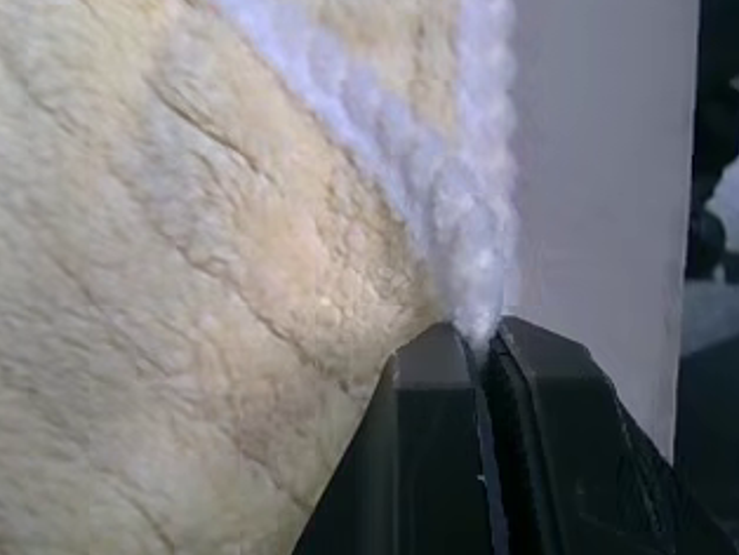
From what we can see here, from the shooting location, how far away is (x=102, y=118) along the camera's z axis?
0.12 meters

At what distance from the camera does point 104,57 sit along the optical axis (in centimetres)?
12.0

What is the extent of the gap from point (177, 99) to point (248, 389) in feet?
0.12

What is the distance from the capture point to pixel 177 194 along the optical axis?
0.11 m

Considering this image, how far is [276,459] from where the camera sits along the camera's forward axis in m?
0.10

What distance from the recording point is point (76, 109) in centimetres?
11.8

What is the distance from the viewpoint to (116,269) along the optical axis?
0.11m

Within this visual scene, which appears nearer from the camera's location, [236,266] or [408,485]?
[408,485]

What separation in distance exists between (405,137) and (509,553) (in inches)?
2.24

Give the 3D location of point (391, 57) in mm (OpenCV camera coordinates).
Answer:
(3, -28, 119)

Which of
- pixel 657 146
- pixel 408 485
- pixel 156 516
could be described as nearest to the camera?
pixel 408 485

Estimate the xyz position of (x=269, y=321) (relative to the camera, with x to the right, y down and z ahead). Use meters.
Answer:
(-0.011, 0.005, 0.105)

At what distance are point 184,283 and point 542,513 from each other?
55mm

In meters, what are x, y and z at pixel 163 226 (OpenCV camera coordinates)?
(-0.024, -0.006, 0.109)

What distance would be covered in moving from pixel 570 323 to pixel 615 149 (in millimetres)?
27

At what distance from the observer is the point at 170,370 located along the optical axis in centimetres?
10.4

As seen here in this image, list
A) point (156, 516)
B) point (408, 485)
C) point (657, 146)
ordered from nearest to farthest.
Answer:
point (408, 485) → point (156, 516) → point (657, 146)

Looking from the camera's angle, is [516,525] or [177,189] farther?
[177,189]

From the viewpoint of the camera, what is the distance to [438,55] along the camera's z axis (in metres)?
0.12

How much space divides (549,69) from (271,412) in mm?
61

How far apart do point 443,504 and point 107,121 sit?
0.237 feet

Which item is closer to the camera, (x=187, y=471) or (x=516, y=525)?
(x=516, y=525)

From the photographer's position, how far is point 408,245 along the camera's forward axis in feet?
0.35
